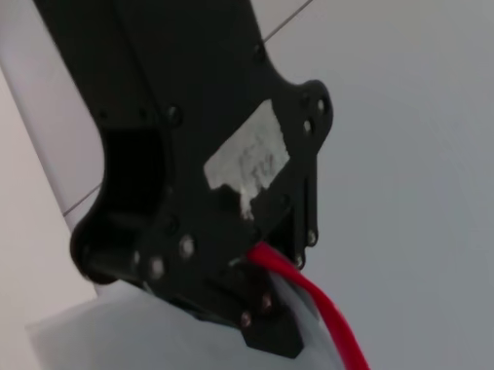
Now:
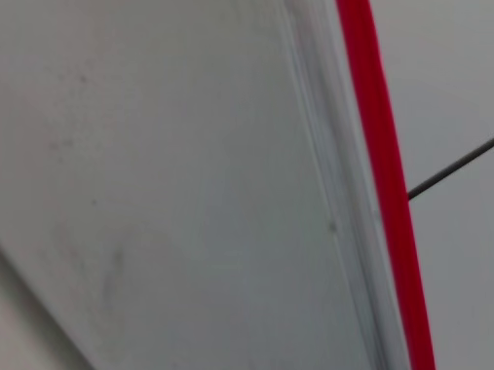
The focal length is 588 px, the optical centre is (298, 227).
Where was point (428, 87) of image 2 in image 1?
out of view
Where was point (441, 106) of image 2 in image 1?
out of view
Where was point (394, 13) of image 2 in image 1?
[463, 356]
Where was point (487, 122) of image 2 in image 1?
out of view
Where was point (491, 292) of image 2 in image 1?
out of view
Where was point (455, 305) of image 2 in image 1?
out of view
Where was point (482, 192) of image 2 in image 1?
out of view
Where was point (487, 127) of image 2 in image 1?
out of view
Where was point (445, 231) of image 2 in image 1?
out of view
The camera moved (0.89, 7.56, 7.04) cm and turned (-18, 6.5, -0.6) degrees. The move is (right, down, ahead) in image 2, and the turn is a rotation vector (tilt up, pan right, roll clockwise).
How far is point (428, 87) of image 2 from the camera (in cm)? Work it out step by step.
Same point in image 1: out of view, so can't triangulate
Estimated depth ≈ 31.3 cm
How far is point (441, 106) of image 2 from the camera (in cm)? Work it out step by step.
Same point in image 1: out of view, so can't triangulate
Estimated depth ≈ 31.0 cm
